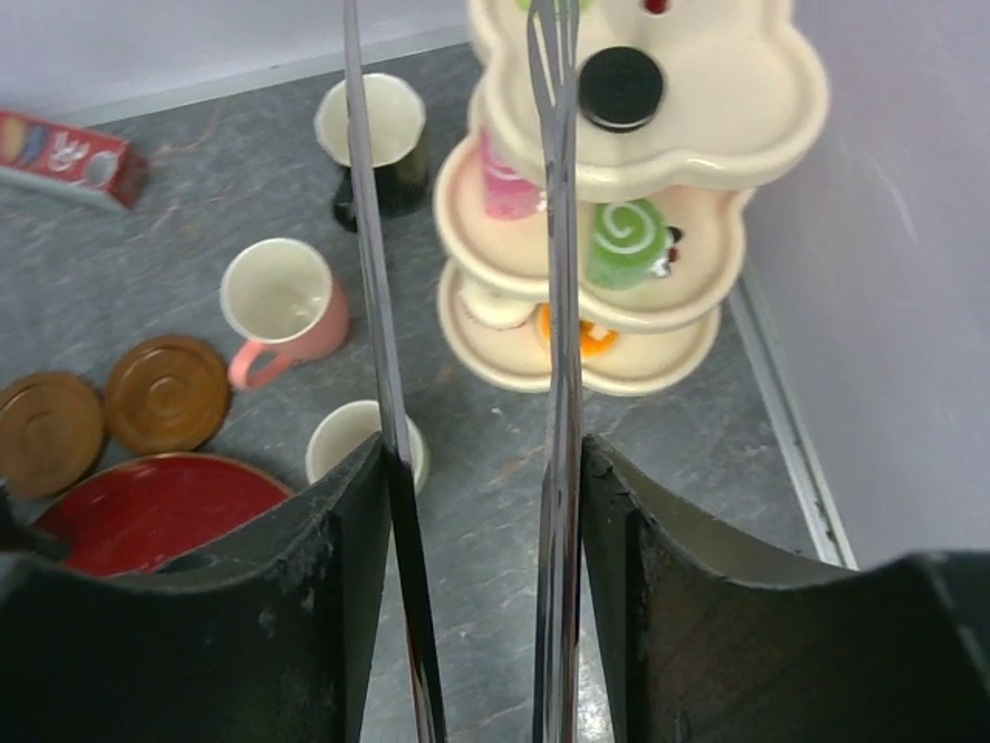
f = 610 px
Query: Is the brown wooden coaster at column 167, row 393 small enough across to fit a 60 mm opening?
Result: no
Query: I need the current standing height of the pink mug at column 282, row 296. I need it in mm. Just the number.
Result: 103
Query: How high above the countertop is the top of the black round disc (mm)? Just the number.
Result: 261
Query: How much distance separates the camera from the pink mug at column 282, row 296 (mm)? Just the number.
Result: 518
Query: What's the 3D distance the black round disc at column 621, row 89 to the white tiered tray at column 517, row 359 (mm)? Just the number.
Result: 268
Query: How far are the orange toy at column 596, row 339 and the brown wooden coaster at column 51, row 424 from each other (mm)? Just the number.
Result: 479
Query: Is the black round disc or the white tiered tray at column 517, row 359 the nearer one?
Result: black round disc
